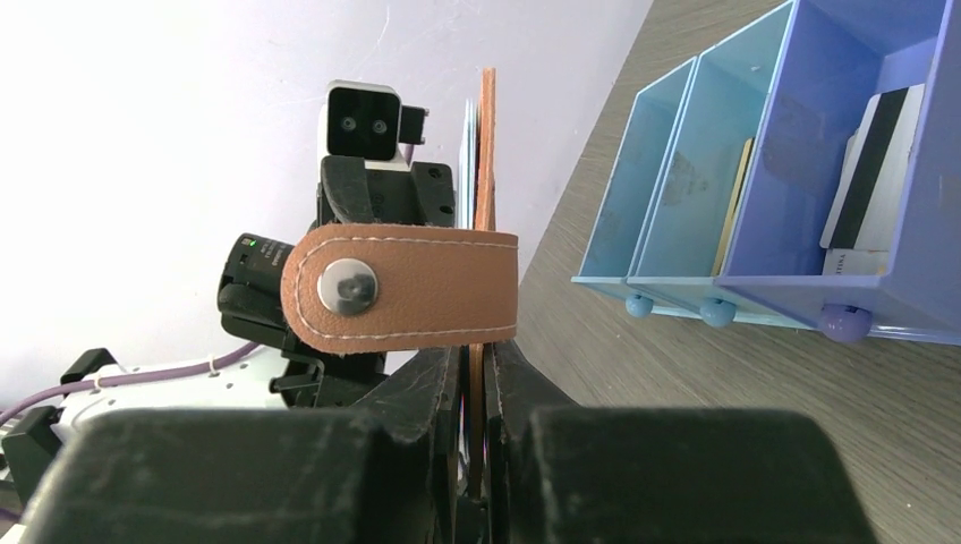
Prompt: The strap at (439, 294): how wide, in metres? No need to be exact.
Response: 0.02 m

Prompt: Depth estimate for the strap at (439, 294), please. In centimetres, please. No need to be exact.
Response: 8 cm

